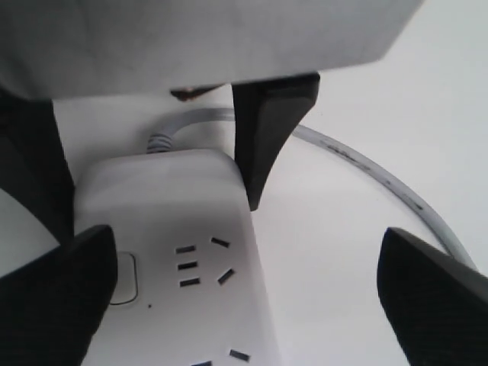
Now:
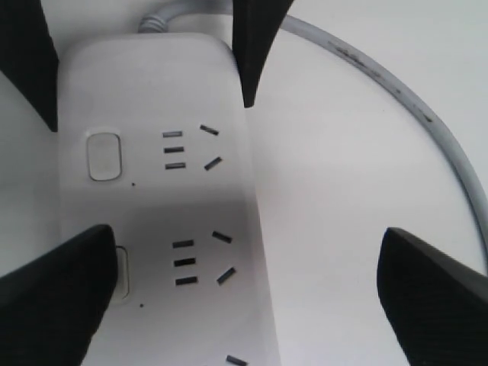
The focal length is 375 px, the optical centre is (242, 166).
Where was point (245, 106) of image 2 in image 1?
[251, 210]
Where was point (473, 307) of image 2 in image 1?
on the gripper
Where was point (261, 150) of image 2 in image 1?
[269, 250]
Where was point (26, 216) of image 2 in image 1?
hidden
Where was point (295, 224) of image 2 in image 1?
[307, 322]
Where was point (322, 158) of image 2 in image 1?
[326, 252]
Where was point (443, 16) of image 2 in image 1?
[419, 108]
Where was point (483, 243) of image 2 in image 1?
hidden
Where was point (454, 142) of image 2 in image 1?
[445, 226]
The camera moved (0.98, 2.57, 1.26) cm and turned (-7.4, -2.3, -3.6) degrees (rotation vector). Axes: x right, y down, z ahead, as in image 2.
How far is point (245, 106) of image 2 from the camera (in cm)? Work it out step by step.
Same point in image 1: (251, 210)
Lens distortion: small
With the camera's turn undone = (251, 210) rotated by (7.4, 2.3, 3.6) degrees = (265, 162)
Parallax in y = 162 - 106 = 56 px
Pixels from centre = 162 - 166 = -4 px
Depth = (focal length * move down - pixels from centre * move ahead) / parallax = (375 * 2.57 - (-4) * 1.26) / 56 = (963.75 - (-5.04)) / 56 = 968.79 / 56 = 17.3 cm
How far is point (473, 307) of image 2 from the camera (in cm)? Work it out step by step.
Same point in image 1: it moves with the camera, so can't triangulate
Depth: about 7.6 cm
